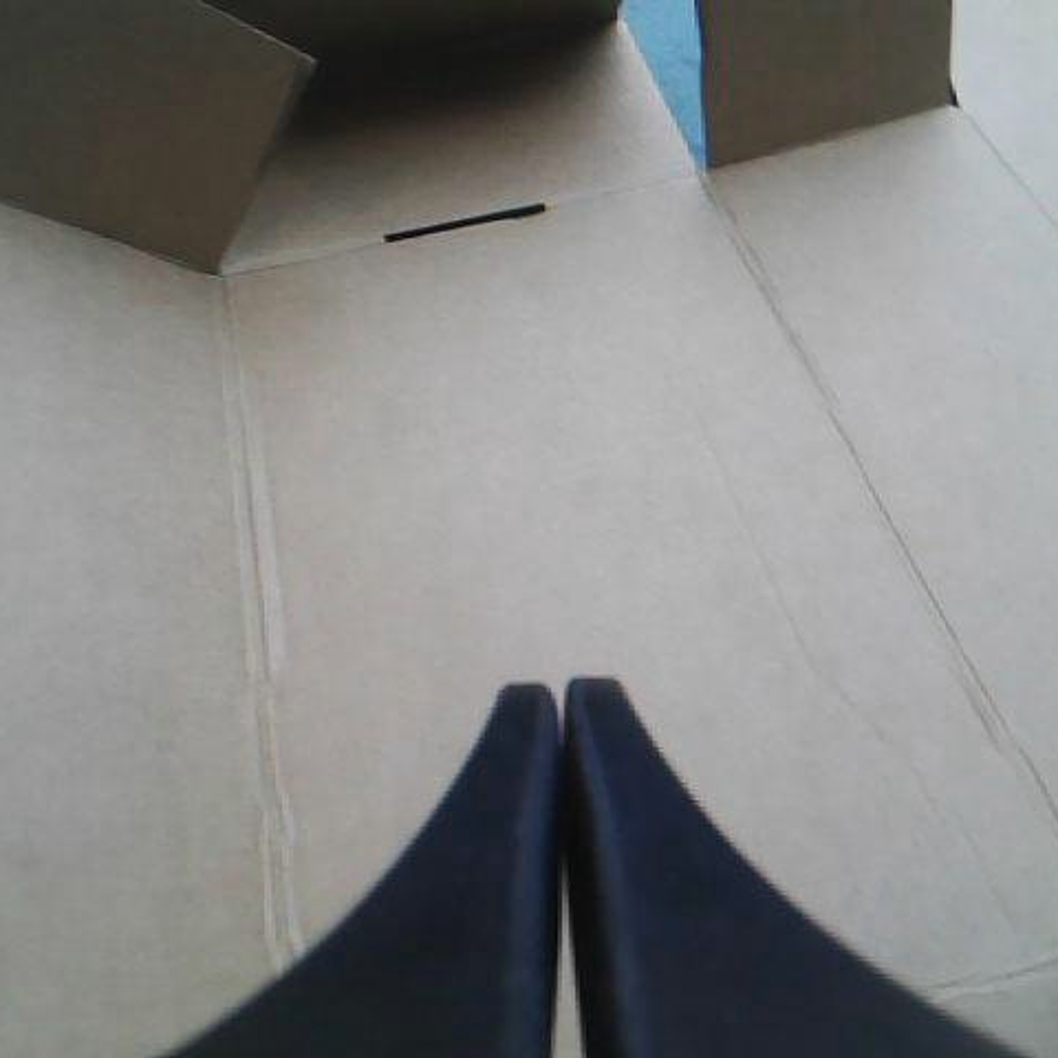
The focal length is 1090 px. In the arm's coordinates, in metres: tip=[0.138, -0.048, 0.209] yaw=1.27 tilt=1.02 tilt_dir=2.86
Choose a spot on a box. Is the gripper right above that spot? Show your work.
Box: at (514, 441)
Spot straight below the gripper: (591, 1042)
Error right in the image ≈ -0.016 m
Error up in the image ≈ 0.170 m
Image right, in the arm's axes = (cos(yaw), sin(yaw)) = (cos(1.27), sin(1.27)) = (0.296, 0.955)
Image up, in the arm's axes = (-sin(yaw), cos(yaw)) = (-0.955, 0.296)
Move = error right × image right + error up × image up = -0.016 × (0.296, 0.955) + 0.170 × (-0.955, 0.296) = (-0.167, 0.035) m
New position = tip + move = (0.138, -0.048) + (-0.167, 0.035) = (-0.029, -0.013) m
Distance to move = √((-0.167)² + 0.035²) = 0.171 m
Lined up (within 0.02 m)? 0.171 ≥ 0.02, so no
